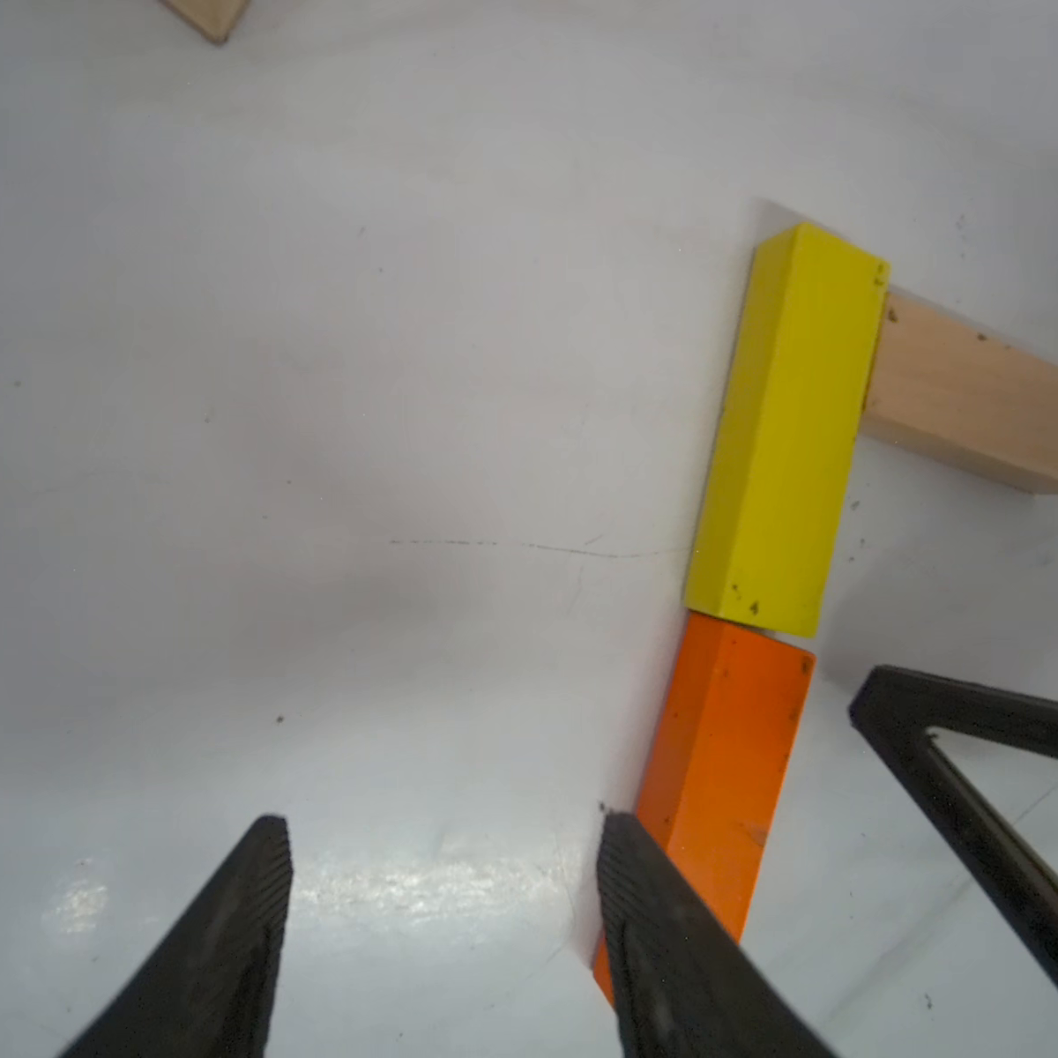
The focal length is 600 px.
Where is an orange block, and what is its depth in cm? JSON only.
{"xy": [740, 677], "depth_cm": 13.9}
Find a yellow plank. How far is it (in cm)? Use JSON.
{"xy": [816, 280], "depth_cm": 13.8}
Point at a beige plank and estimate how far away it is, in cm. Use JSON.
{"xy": [969, 402], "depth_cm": 15.4}
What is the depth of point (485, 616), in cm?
13.7
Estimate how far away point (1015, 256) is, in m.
0.17
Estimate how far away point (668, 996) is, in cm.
7.0
